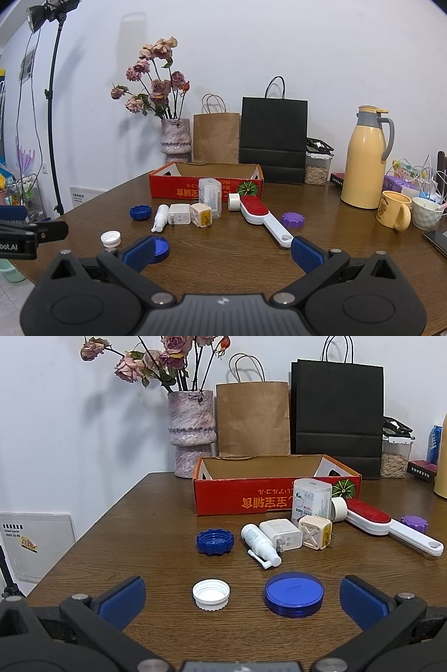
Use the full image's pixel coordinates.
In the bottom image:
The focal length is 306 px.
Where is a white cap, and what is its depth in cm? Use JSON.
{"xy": [211, 595], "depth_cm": 31.9}
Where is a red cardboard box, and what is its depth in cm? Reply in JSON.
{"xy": [274, 491], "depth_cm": 56.7}
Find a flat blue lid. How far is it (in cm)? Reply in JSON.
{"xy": [294, 592], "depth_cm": 32.3}
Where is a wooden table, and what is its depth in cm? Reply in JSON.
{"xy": [147, 540], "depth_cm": 47.7}
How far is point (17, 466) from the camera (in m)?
0.93
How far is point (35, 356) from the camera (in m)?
0.80
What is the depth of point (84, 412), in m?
0.88
